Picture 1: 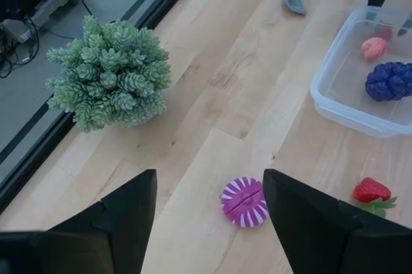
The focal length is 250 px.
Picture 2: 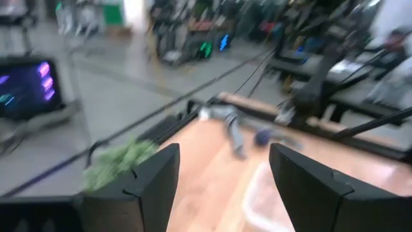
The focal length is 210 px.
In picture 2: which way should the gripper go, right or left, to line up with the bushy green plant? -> Left
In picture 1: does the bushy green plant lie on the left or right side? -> Left
